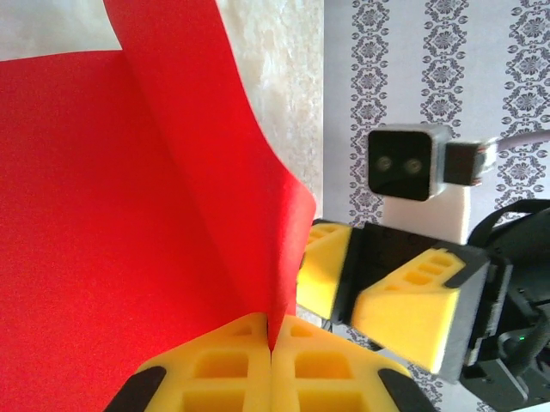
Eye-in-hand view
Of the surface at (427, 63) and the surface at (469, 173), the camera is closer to the surface at (469, 173).
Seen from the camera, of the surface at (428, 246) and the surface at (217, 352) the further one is the surface at (428, 246).
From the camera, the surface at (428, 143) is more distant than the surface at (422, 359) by 5 cm.
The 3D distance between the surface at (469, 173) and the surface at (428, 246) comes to 4 cm.
